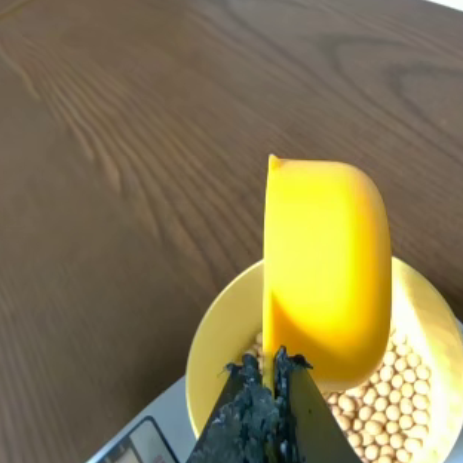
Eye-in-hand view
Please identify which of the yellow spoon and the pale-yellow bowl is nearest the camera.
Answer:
yellow spoon
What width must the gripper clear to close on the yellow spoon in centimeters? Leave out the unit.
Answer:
3.1
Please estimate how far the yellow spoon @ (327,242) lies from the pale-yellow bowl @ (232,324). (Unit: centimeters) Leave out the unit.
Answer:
13.9
